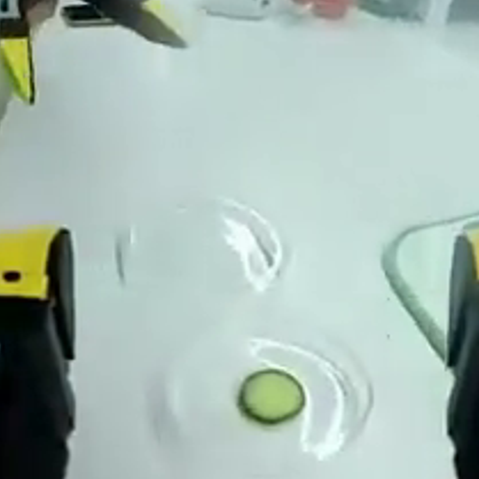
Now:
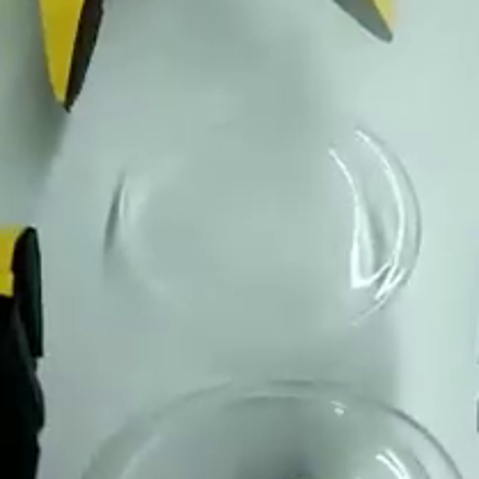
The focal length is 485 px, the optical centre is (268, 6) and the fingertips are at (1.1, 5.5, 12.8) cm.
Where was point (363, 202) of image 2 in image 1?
[247, 239]
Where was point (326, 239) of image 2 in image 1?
[231, 258]
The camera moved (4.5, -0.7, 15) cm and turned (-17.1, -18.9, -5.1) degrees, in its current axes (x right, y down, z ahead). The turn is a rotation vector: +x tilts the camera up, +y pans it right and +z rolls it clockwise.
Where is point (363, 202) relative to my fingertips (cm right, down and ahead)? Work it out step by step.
Same point in image 1: (247, 239)
Lens distortion: too large to triangulate
Depth by eye ≈ 17.4 cm
Right of the camera ≈ 3.7 cm
Down from the camera ≈ 7.6 cm
Offset = (right, down, depth) − fingertips = (3.7, 7.6, 17.4) − (1.1, 5.5, 12.8) = (2.6, 2.1, 4.6) cm
Would the fingertips close on that exact spot? no
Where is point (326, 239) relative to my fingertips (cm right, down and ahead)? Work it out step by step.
Same point in image 1: (231, 258)
Lens distortion: too large to triangulate
Depth by eye ≈ 16.0 cm
Right of the camera ≈ 2.1 cm
Down from the camera ≈ 8.4 cm
Offset = (right, down, depth) − fingertips = (2.1, 8.4, 16.0) − (1.1, 5.5, 12.8) = (1.0, 2.9, 3.2) cm
Would the fingertips close on that exact spot? no
